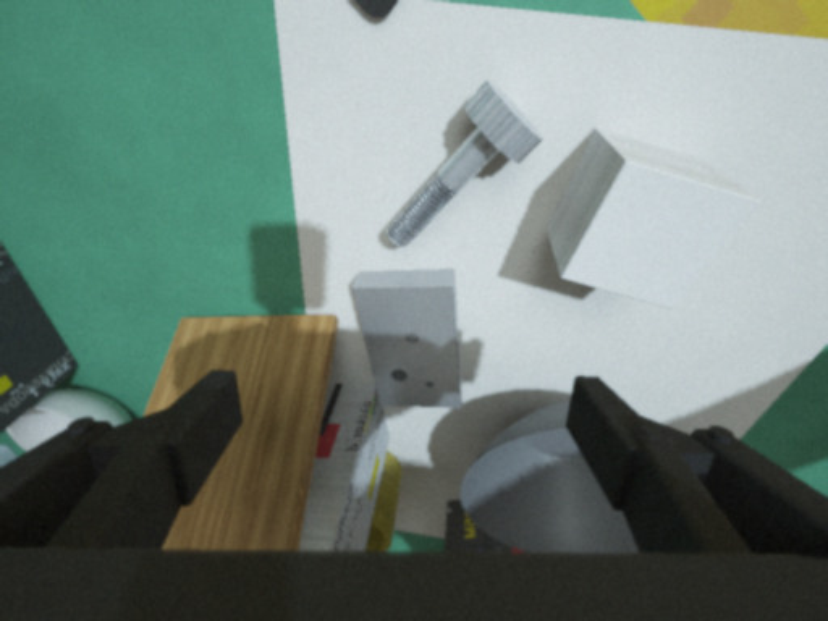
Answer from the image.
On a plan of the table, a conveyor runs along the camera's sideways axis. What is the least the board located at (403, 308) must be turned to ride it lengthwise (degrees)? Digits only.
83
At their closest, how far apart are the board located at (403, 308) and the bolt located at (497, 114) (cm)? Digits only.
2.0
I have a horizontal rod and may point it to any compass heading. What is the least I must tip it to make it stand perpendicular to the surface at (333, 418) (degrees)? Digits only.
0
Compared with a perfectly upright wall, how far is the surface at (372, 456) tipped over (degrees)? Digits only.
0
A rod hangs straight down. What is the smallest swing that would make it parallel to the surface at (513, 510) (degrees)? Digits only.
37
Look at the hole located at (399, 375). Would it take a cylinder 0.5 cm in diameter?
yes
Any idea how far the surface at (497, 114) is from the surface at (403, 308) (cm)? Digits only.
9.7
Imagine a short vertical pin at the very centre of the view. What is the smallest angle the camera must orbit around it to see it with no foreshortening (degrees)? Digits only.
53
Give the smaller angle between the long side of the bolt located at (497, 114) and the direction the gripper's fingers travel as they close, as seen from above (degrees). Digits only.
51
